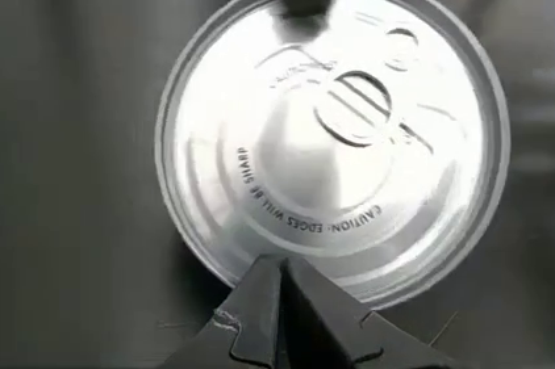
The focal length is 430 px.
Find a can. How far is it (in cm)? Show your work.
Position in the image: (332, 130)
Endpoints: (159, 108), (507, 162)
Apparent size = sqrt((507 - 159)**2 + (162 - 108)**2) = 352 px
Physical size ~ 9.7 cm
Distance from the camera = focal length * physical size / apparent size = 430 * 9.7 / 352 = 11.8 cm
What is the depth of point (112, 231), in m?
0.128
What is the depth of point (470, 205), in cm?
11.4
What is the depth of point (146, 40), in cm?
17.5
